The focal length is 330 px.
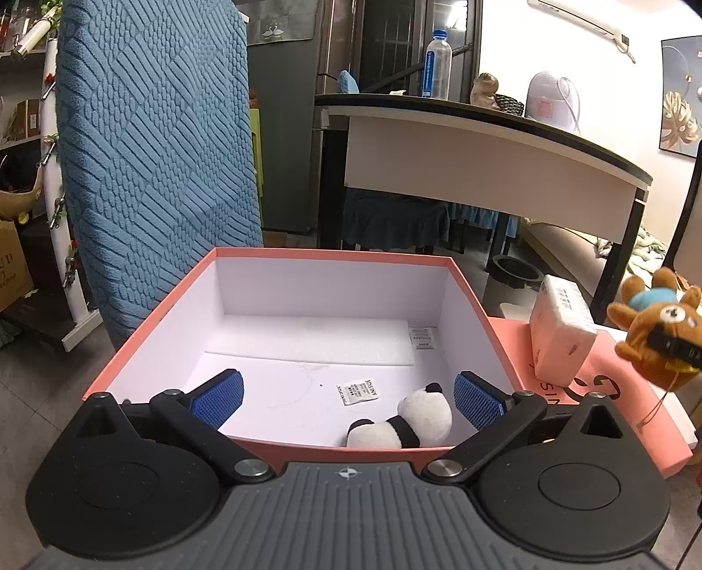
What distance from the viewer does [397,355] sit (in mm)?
413

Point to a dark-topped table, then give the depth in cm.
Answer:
(483, 153), 52.9 cm

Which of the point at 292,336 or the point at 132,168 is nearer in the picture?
the point at 132,168

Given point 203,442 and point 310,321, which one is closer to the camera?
point 203,442

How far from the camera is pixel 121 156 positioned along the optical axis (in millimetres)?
221

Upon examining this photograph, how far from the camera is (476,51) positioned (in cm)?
169.3

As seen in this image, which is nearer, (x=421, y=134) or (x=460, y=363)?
(x=460, y=363)

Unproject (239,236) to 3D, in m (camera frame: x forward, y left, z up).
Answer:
(0.485, 0.169, 0.092)

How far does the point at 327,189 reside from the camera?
0.645 m

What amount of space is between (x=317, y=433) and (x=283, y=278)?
0.707 feet

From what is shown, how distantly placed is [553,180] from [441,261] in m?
0.347

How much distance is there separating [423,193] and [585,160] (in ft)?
1.062

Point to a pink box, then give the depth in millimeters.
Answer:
[333,254], 426 millimeters

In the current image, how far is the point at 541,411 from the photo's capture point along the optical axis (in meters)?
0.080

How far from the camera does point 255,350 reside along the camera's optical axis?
1.344ft

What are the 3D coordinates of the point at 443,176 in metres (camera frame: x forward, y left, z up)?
(0.575, -0.178, 0.224)

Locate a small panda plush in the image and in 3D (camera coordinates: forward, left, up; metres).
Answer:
[402,423], at (0.257, -0.044, -0.106)

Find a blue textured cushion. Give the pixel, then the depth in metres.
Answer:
(153, 153), 0.267 metres

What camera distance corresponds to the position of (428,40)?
1.773 meters

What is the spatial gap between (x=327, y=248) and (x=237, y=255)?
0.311 meters

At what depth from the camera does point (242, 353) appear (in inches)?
15.86

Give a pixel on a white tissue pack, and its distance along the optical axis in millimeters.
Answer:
(559,328), 303 millimeters

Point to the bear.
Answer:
[658,324]
